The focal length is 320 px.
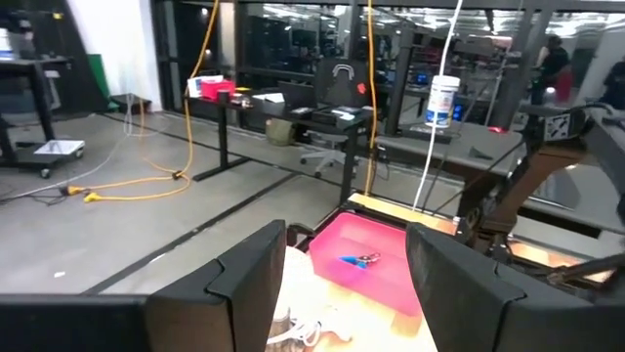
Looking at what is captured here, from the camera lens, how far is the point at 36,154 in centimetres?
297.1

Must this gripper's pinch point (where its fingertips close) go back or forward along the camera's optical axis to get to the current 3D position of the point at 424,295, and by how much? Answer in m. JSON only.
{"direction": "back", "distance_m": 0.019}

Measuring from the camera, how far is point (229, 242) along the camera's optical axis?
2218 mm

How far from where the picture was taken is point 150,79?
5033 mm

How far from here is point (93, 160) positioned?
10.710 ft

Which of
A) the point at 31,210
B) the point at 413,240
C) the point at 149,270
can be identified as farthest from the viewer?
the point at 31,210

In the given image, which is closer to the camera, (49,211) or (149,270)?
(149,270)

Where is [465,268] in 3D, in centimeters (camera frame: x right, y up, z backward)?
(3.4, -2.0, -7.1)

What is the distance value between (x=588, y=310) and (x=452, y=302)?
0.036 m

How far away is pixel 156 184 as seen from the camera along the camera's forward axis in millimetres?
2909

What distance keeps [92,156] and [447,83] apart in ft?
11.716

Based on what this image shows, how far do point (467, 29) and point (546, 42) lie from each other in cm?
77.5

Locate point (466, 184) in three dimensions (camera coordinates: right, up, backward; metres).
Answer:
(0.492, -0.017, -1.027)

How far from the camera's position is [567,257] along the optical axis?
0.799 meters

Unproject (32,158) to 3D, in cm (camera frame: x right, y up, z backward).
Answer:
(-260.3, 18.5, -287.6)

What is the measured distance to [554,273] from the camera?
695mm

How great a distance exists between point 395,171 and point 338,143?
2.425 ft

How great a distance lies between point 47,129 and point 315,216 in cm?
276.2

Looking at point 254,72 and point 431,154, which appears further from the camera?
point 254,72

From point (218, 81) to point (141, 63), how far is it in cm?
305.8

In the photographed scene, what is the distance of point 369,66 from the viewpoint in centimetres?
327.5

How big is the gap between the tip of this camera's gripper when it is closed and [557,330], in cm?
6.8

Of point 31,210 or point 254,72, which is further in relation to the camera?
point 254,72

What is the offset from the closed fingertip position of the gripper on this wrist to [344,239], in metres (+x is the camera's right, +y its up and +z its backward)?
(0.064, -0.135, -0.706)

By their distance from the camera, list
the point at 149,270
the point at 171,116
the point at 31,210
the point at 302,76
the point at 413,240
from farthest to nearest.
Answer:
the point at 171,116
the point at 302,76
the point at 31,210
the point at 149,270
the point at 413,240

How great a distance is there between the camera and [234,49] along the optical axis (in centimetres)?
446.9

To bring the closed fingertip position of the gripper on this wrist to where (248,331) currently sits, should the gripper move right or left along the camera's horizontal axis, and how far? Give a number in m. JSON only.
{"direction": "left", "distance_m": 0.025}
